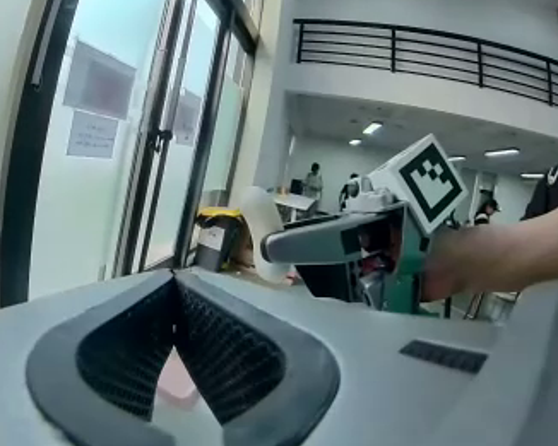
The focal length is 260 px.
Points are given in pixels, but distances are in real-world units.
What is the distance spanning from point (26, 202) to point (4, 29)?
66.9cm

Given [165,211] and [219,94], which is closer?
[165,211]

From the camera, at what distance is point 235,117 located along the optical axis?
2.750 m

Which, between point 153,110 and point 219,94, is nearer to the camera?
point 153,110

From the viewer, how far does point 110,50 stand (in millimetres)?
827

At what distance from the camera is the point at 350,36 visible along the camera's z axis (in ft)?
12.329

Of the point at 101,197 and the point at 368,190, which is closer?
the point at 368,190

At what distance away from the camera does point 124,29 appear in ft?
2.797

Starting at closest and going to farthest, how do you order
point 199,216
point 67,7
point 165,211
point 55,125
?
point 67,7, point 55,125, point 165,211, point 199,216

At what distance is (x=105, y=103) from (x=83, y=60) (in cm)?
24.8

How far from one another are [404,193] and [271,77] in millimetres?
3106

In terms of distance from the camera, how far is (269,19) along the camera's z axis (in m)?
2.704

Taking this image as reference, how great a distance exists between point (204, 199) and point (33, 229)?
185.6 centimetres

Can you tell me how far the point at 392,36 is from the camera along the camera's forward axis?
3.689 metres

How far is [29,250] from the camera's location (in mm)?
751

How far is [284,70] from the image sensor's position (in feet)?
11.619

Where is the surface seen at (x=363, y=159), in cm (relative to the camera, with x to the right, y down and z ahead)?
(215.6, -147.1, 668.0)

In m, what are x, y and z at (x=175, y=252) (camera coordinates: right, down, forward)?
(-0.893, 0.295, 2.246)

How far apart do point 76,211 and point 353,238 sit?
1263 mm

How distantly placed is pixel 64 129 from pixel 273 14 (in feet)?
10.201

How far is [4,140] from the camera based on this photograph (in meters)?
0.515

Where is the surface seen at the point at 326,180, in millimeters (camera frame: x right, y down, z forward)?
(1189, -1024, 6756)

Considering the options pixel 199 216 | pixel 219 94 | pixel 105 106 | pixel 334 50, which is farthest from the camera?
pixel 334 50
